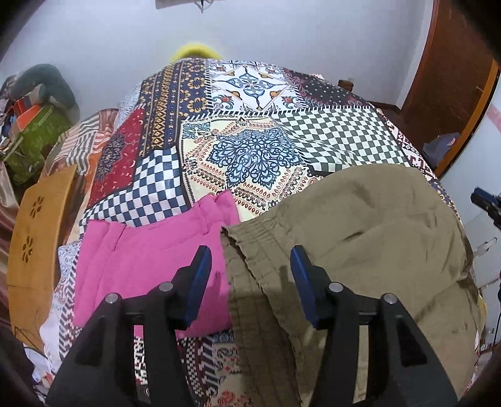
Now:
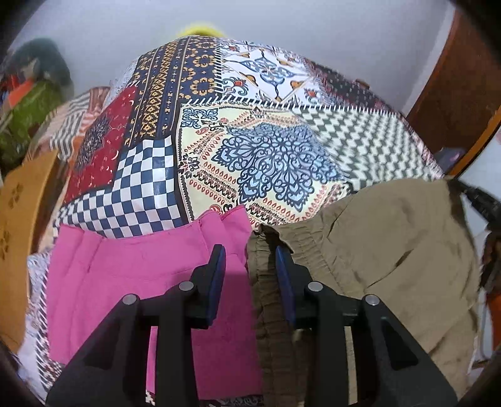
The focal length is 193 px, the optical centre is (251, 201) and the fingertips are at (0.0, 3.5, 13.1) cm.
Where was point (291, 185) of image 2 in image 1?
[263, 172]
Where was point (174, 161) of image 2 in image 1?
[179, 163]
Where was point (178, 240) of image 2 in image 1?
[183, 219]
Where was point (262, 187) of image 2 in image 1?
[243, 175]
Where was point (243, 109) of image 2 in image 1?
[230, 120]
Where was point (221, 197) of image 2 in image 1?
[214, 186]
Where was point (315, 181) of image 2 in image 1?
[281, 167]
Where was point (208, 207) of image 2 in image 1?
[205, 194]
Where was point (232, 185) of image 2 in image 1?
[222, 177]
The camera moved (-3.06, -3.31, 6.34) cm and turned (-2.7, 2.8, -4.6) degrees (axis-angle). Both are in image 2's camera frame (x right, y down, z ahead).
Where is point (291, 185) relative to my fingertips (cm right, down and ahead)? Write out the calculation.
In image 1: (263, 172)
Lens distortion: small
Corrected for the turn = (263, 172) rotated by (2.7, -2.8, 4.6) degrees = (256, 163)
Shift in x = 256 - 291 = -35 px
Pixels from centre = 256 - 251 = 5 px
Depth = (focal length × move right - pixels from centre × move ahead) / shift = (193 × (-3.06) - 5 × 6.34) / (-35) = (-590.58 - 31.7) / (-35) = -622.28 / (-35) = 17.8 cm
Right of the camera = (x - centre x) × depth / focal length = (291 - 251) × 17.8 / 193 = 3.7 cm
Down from the camera = (y - centre y) × depth / focal length = (185 - 201) × 17.8 / 193 = -1.5 cm
From the fingertips = (right, down, depth) - fingertips = (3.7, -1.5, 17.8) - (0.0, 3.5, 13.1) = (3.7, -5.0, 4.7) cm
Between the fingers? no
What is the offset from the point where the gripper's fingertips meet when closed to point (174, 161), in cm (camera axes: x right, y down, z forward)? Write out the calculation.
In image 1: (179, 163)
Lens distortion: small
Corrected for the turn = (179, 163) rotated by (2.7, -2.8, 4.6) degrees = (171, 146)
Shift in y = 146 - 161 = -15 px
Pixels from centre = 146 - 201 = -55 px
Depth = (focal length × move down - pixels from centre × move ahead) / shift = (193 × (-3.31) - (-55) × 6.34) / (-15) = (-638.83 - (-348.7)) / (-15) = -290.13 / (-15) = 19.3 cm
Right of the camera ≈ -8.3 cm
Down from the camera ≈ -4.4 cm
From the fingertips = (right, down, depth) - fingertips = (-8.3, -4.4, 19.3) - (0.0, 3.5, 13.1) = (-8.3, -7.9, 6.2) cm
Between the fingers? no
